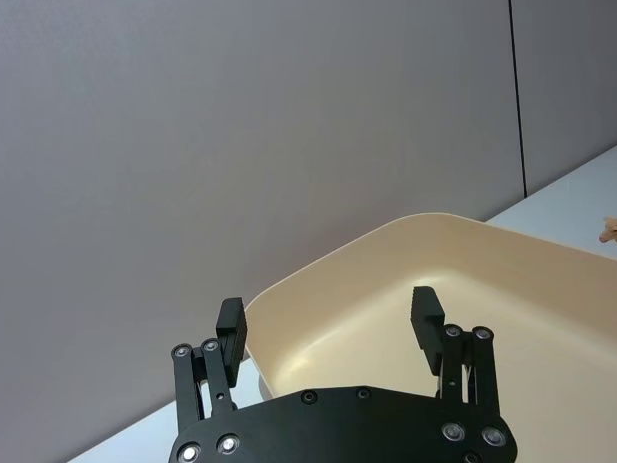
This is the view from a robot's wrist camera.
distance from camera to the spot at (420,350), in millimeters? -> 350 millimeters
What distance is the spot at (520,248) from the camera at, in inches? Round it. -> 14 inches
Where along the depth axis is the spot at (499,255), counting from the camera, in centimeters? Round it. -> 37 centimeters
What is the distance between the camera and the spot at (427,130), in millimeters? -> 456 millimeters
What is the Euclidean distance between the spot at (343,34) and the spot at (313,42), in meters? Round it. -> 0.03 meters
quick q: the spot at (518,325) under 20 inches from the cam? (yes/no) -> yes
